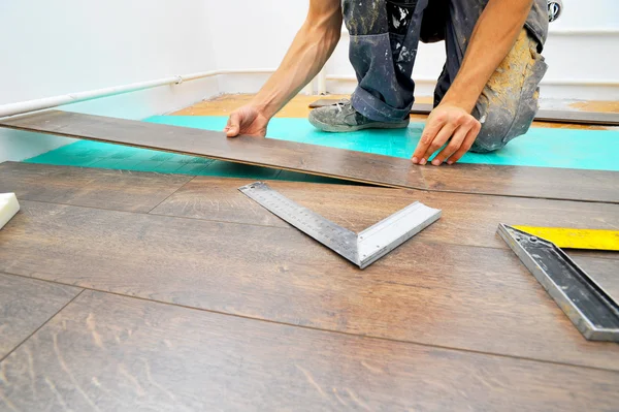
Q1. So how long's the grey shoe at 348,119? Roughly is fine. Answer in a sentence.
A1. My estimate is 26cm.

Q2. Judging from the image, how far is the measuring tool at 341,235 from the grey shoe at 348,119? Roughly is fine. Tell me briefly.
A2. 58cm or so.

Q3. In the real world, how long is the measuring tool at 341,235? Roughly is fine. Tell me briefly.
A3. Approximately 27cm.

